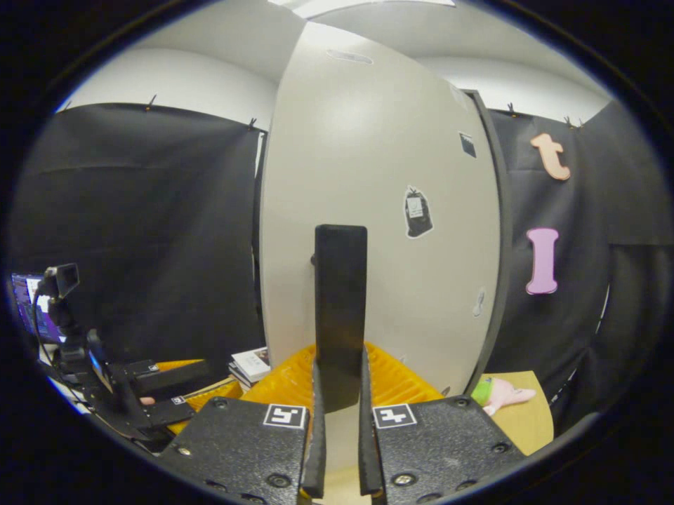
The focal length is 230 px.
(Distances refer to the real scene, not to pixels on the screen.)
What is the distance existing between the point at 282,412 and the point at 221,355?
48.90 inches

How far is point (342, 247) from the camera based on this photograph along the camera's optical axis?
4.72 inches

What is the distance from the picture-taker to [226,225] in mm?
1028

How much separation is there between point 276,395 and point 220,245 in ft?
3.540

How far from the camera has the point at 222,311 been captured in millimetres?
1030

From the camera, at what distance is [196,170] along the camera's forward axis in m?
0.941

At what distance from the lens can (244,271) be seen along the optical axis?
3.729ft

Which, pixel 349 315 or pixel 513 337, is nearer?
pixel 349 315

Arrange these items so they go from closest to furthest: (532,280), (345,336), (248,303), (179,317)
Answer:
1. (345,336)
2. (532,280)
3. (179,317)
4. (248,303)

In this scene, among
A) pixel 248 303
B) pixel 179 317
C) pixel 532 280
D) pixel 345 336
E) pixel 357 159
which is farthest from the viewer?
pixel 248 303

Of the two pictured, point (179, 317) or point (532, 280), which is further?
point (179, 317)

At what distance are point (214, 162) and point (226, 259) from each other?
604 mm

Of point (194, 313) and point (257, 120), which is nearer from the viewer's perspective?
point (194, 313)

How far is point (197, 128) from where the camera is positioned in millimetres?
863

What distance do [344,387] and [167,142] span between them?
1.296m

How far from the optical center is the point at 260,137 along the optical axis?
118.7cm

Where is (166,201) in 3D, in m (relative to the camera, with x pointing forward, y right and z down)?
(0.854, -0.842, -0.290)

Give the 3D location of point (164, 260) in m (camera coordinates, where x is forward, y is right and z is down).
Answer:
(0.899, -0.869, 0.040)

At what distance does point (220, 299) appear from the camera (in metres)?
1.024

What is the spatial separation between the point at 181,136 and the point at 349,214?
1233 millimetres

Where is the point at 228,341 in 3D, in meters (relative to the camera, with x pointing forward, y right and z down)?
(1.043, -0.593, 0.549)

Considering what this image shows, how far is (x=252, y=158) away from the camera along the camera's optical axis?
115.1 centimetres

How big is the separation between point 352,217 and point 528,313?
0.979 m
